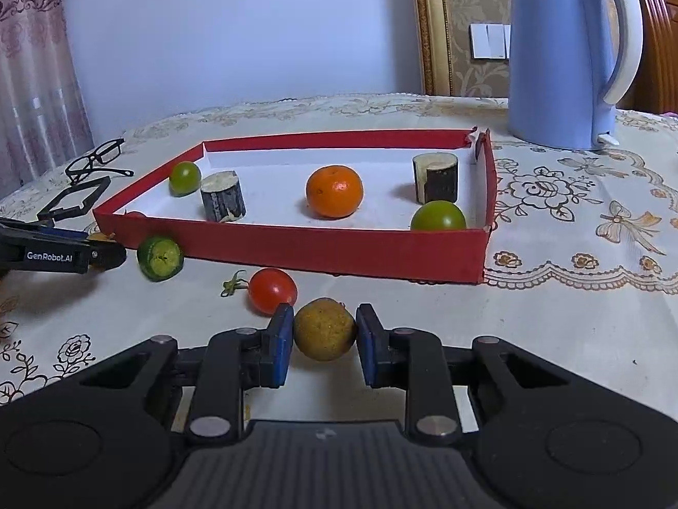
[request] Would shifting the yellow-brown fruit at (324, 329) to the left, in the camera's view, reduce its clearance from the cut green fruit at (161, 257)?
[reply] yes
[request] If someone said the red tomato at (272, 291) is nearer the camera than the yellow-brown fruit at (324, 329), would they be wrong or right?
[reply] wrong
[request] To place a cup beside the red tomato at (272, 291) on the side away from the cut green fruit at (161, 257), should it go right or left of the red tomato at (272, 291) in the image?
[reply] right
